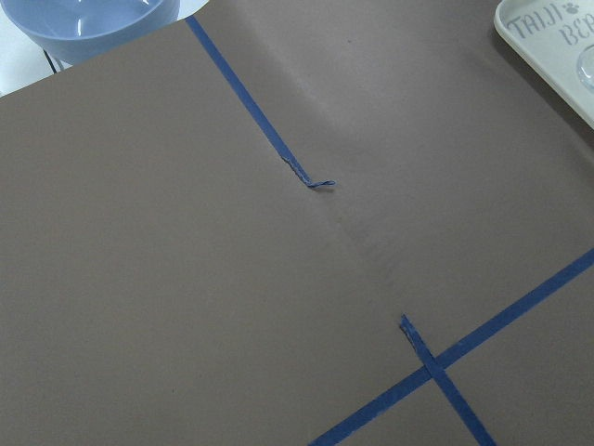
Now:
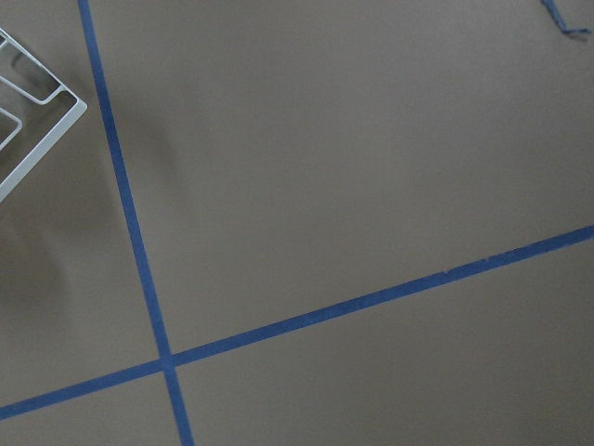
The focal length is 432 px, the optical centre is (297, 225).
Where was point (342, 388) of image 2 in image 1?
out of view
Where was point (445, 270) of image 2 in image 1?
out of view
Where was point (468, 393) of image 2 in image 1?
out of view
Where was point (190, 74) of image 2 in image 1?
out of view
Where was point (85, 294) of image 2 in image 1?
out of view
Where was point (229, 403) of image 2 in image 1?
out of view
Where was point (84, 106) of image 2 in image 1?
out of view
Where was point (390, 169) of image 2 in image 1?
[138, 399]
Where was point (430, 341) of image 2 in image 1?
out of view
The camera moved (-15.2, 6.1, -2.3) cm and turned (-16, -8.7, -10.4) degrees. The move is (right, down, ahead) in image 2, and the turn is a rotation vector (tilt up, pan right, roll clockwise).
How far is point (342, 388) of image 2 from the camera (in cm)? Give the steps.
Match in image 1: out of view, so can't triangulate
Depth ≈ 34.0 cm
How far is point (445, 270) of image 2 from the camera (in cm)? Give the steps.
Match in image 1: out of view, so can't triangulate
Depth ≈ 34.2 cm
